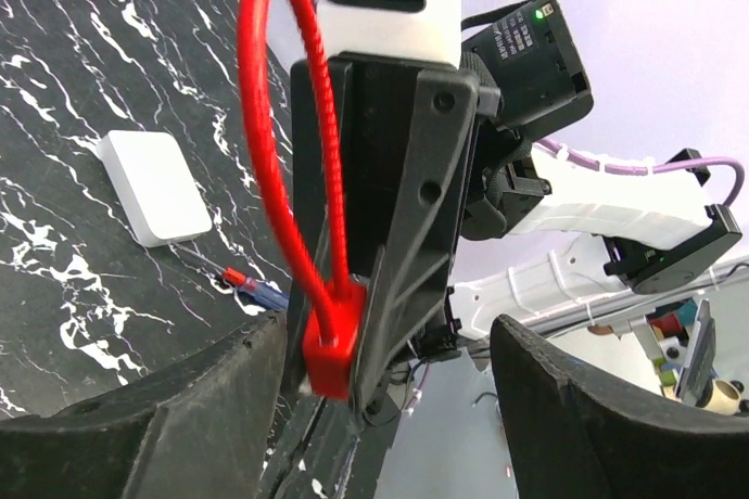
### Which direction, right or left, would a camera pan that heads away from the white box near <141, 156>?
right

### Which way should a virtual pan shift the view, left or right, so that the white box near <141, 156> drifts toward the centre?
left

